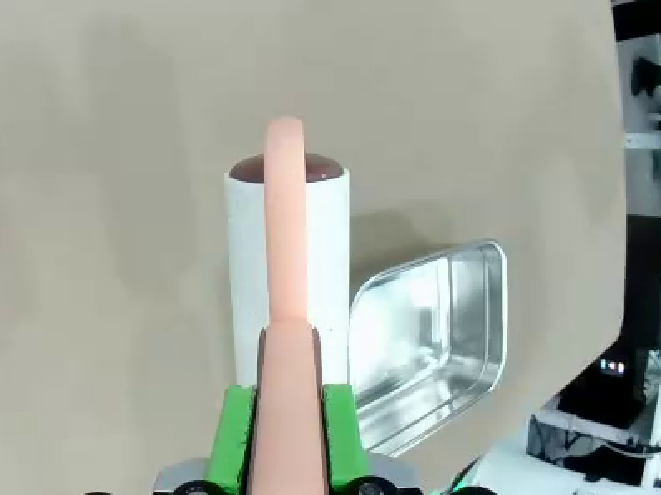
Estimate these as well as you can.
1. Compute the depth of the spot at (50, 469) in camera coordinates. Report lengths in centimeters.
Depth: 27.4 centimeters.
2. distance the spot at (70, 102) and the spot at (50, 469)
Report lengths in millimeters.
They're about 188 millimeters apart.
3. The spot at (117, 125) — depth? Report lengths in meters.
About 0.291 meters.
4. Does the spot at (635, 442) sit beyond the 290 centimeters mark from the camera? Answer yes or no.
No
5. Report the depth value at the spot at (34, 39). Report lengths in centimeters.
Approximately 25.4 centimeters.
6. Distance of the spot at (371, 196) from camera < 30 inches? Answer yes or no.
Yes
